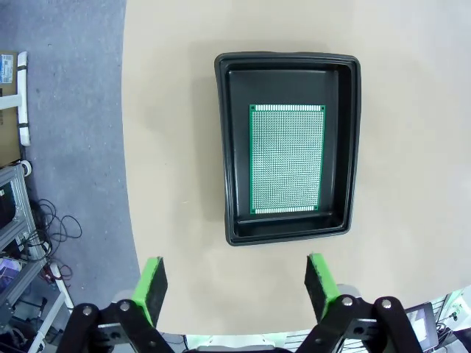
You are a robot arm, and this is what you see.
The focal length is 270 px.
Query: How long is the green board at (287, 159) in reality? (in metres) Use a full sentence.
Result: At its longest, the green board at (287, 159) measures roughly 0.119 metres.
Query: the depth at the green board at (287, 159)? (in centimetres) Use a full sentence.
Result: The z-distance from the camera to the green board at (287, 159) is 27.5 centimetres.
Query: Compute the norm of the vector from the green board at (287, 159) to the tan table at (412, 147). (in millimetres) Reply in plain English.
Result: Straight-line distance, the green board at (287, 159) to the tan table at (412, 147): 169 millimetres.
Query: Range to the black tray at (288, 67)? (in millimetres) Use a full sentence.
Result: The distance from the camera to the black tray at (288, 67) is 235 millimetres.
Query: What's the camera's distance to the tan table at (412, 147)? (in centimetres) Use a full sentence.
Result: The camera is separated from the tan table at (412, 147) by 28.0 centimetres.
